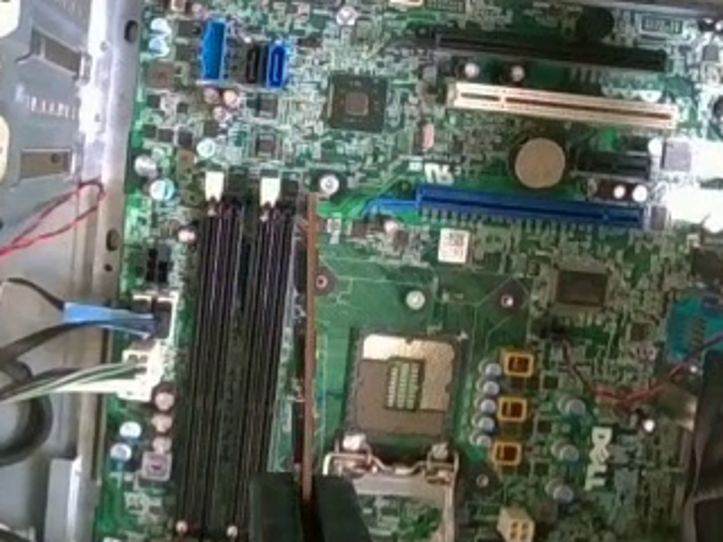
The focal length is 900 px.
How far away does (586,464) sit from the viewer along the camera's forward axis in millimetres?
387

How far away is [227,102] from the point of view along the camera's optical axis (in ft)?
1.106

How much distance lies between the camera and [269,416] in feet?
1.183

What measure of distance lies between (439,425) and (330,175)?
111mm

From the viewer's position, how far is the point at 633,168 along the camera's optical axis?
1.203 feet

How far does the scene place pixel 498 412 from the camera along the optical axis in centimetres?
37.3

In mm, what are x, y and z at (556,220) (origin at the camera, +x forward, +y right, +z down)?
(367, 76, -21)

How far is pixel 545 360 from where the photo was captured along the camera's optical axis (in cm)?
38.0

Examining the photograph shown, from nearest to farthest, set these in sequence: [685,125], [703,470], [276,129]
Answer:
[703,470], [276,129], [685,125]

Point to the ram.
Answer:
(310, 333)

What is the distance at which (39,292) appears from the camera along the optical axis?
0.345 metres

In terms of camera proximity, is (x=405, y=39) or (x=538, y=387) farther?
(x=538, y=387)

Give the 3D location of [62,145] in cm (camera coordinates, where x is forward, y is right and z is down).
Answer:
(30.4, -10.6, -4.4)

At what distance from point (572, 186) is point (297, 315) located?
4.80 inches

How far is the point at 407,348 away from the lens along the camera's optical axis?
0.369 metres

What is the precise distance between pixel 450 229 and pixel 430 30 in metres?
0.079
